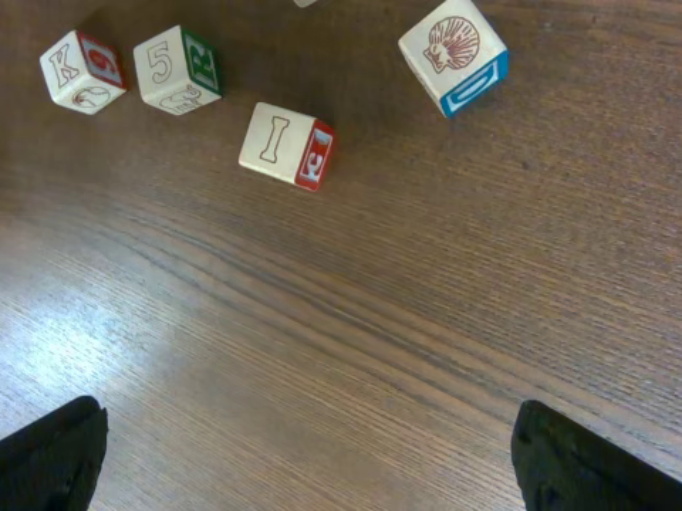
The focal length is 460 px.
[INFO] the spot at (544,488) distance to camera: 3 inches
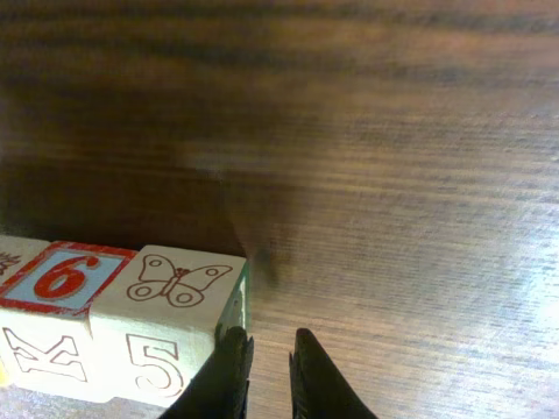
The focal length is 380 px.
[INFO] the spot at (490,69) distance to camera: 3 inches
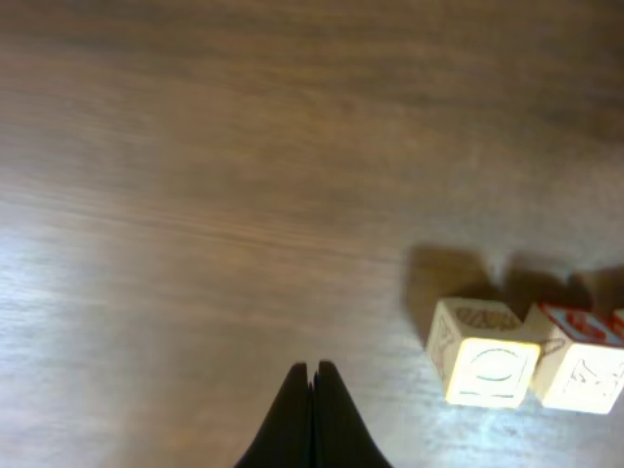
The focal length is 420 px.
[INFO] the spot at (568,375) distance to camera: 6 inches
